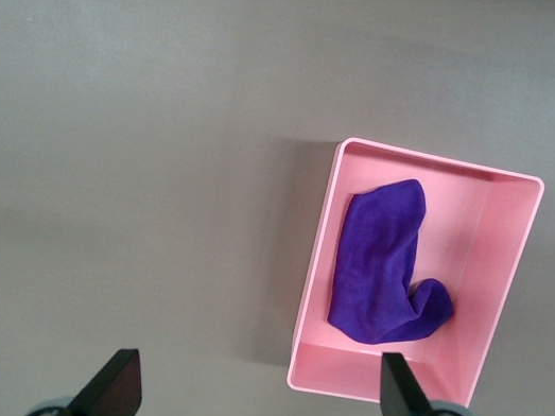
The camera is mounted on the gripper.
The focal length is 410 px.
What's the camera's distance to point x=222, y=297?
Roughly 0.599 m.
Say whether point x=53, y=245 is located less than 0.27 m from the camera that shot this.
No.
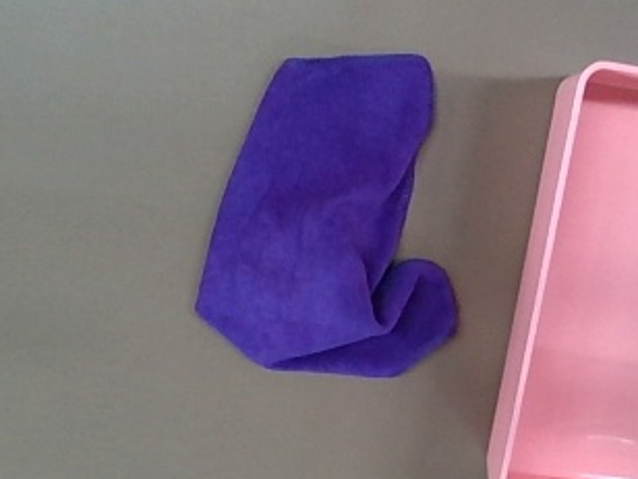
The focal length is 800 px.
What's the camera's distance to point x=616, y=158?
Roughly 0.545 m.
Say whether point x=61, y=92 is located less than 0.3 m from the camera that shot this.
No.
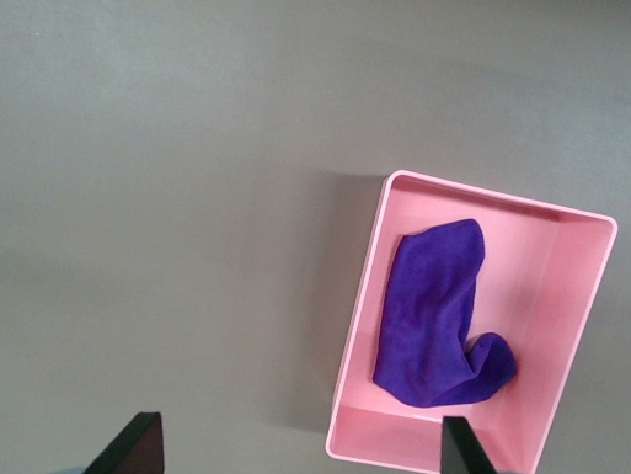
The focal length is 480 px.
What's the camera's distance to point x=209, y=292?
Roughly 0.590 m.
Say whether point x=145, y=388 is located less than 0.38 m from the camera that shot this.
No.
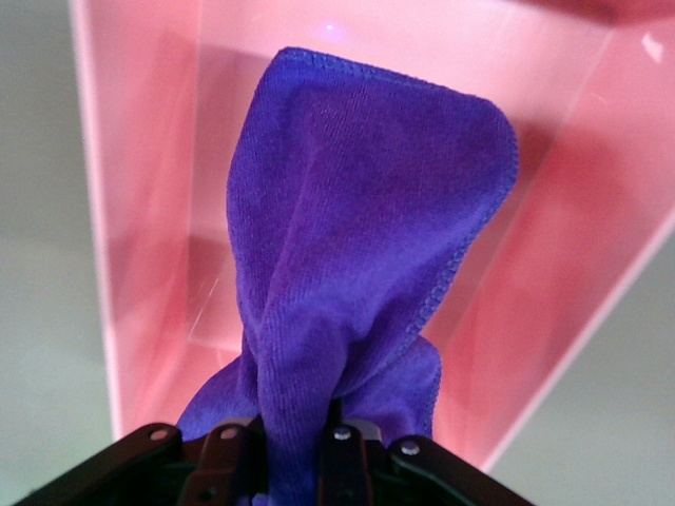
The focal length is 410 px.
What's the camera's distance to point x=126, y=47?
Roughly 0.156 m.
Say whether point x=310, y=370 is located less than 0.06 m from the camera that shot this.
No.
